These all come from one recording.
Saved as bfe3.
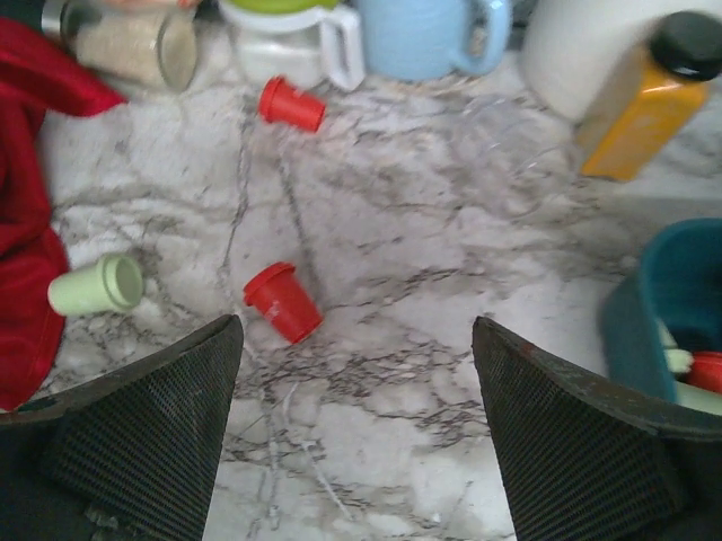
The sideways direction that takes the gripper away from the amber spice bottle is left.
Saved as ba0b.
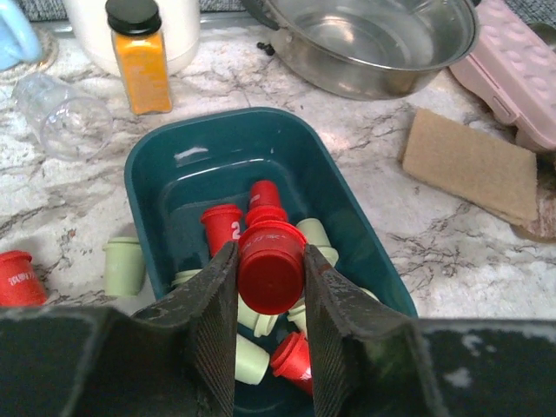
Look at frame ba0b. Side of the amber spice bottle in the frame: left.
